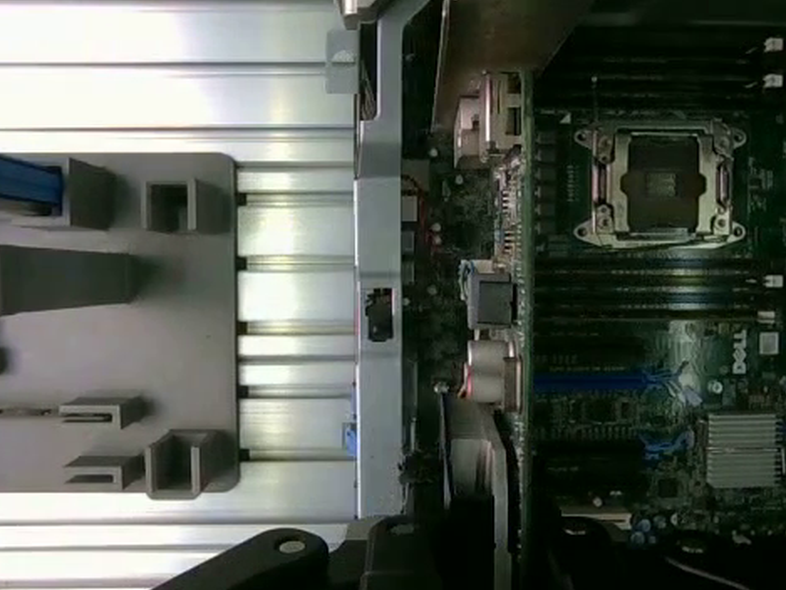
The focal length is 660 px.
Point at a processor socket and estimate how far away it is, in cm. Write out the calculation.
Location: (662, 173)
Endpoints: (592, 185), (731, 185)
Size in pixels = 731 - 592 = 139 px
True size ≈ 8.3 cm
Depth = focal length * true size / size in pixels = 660 * 8.3 / 139 = 39.4 cm
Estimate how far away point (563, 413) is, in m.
0.395
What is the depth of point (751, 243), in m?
0.394
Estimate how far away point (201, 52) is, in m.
0.402
